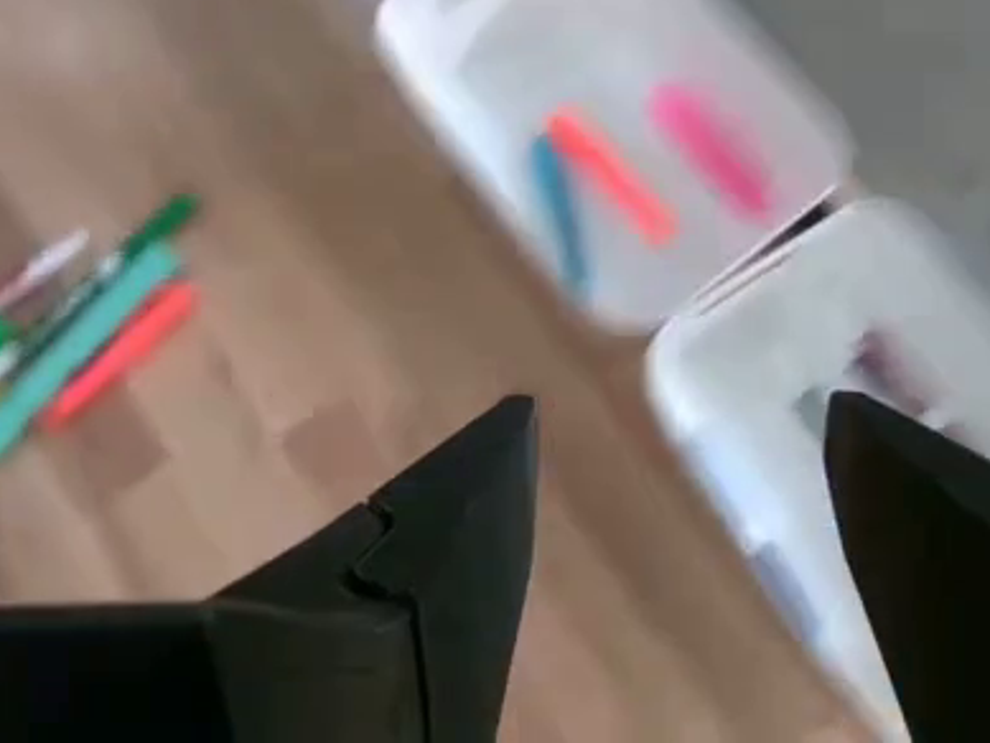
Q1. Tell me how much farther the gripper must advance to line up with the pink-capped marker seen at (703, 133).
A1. around 34.9 cm

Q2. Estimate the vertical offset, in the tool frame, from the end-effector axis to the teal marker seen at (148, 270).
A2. 7.5 cm down

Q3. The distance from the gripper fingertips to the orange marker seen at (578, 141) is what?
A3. around 34.1 cm

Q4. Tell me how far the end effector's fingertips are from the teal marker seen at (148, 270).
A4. around 36.6 cm

